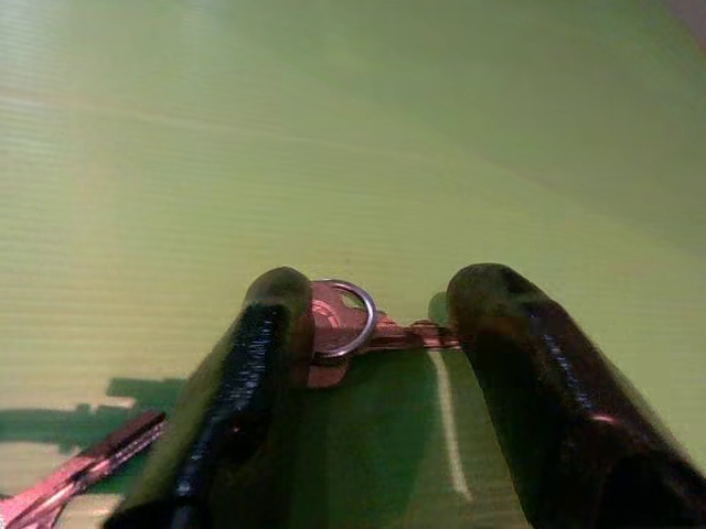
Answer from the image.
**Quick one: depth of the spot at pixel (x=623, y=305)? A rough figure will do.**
I'd estimate 0.14 metres.

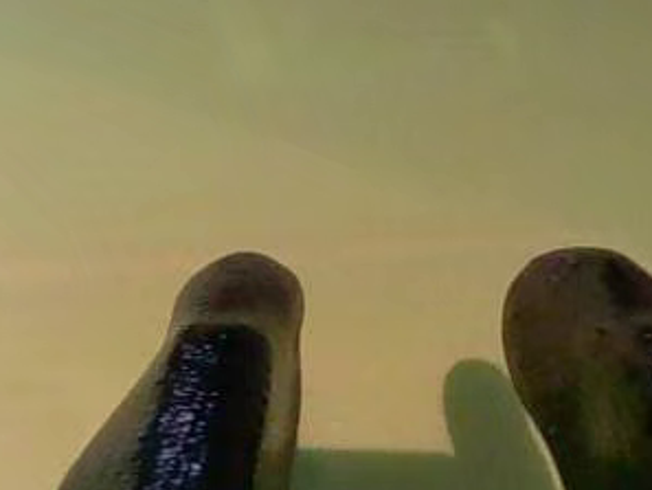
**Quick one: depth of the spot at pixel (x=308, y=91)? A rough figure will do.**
I'd estimate 0.19 metres.

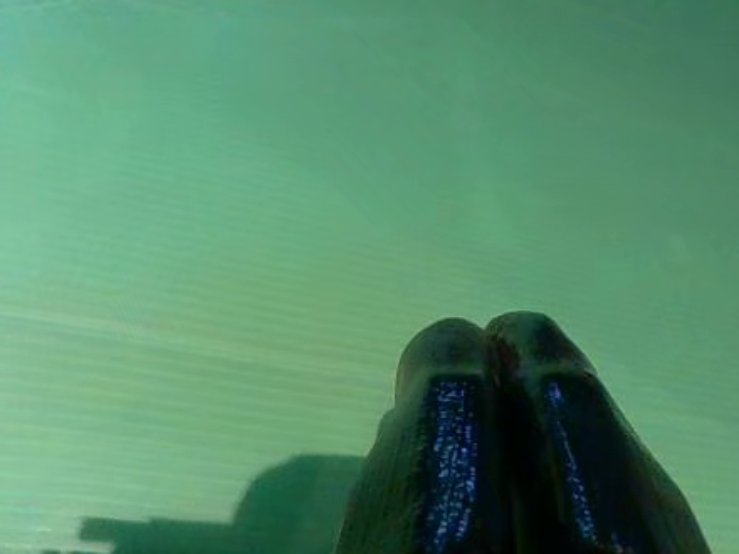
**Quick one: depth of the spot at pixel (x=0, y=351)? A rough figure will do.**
I'd estimate 0.13 metres.

